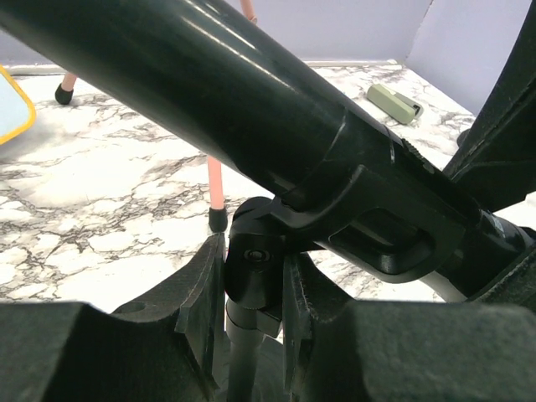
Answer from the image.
The clip at (397, 105) is roughly 4.5 cm across.
The camera is separated from the clip at (397, 105) by 59.0 cm.
Lengthwise, the clip at (397, 105) comes in at around 10.6 cm.
